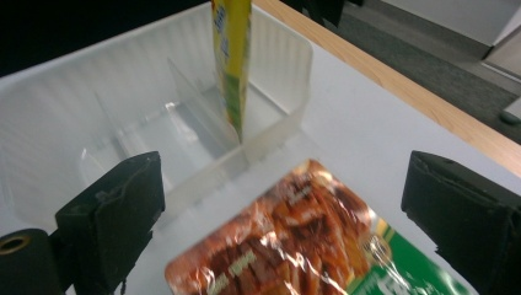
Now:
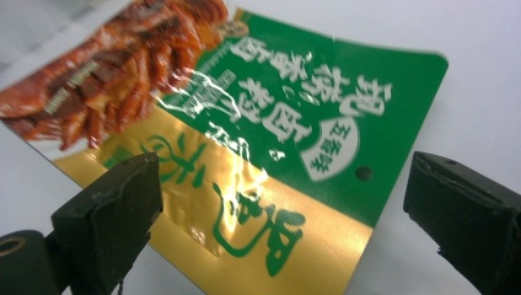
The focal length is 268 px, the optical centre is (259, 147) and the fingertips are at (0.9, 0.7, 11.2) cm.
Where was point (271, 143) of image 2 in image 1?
out of view
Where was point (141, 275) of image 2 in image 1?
out of view
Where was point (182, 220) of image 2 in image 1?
out of view
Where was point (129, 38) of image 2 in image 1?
[282, 231]
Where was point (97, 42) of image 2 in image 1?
[252, 220]
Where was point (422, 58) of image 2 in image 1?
out of view
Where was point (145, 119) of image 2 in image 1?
out of view
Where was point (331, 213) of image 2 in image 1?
out of view
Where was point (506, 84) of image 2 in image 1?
out of view
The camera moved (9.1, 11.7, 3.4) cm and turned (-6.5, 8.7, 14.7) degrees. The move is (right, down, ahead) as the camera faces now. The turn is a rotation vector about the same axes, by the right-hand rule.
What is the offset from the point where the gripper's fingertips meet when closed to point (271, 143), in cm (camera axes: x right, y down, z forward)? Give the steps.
Match in image 1: out of view, so can't triangulate
Depth by eye ~ 14.1 cm
Right of the camera = (x - centre x) * depth / focal length = (271 - 259) * 14.1 / 268 = 0.6 cm
Down from the camera = (y - centre y) * depth / focal length = (143 - 147) * 14.1 / 268 = -0.2 cm
Offset = (right, down, depth) - fingertips = (0.6, -0.2, 14.1) - (0.9, 0.7, 11.2) = (-0.3, -0.9, 2.9) cm
Between the fingers? no
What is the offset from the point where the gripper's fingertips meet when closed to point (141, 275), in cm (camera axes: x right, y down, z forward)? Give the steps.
Match in image 1: out of view, so can't triangulate
Depth by eye ~ 12.5 cm
Right of the camera ~ -5.6 cm
Down from the camera ~ 6.1 cm
Offset = (right, down, depth) - fingertips = (-5.6, 6.1, 12.5) - (0.9, 0.7, 11.2) = (-6.5, 5.4, 1.3) cm
Between the fingers? no
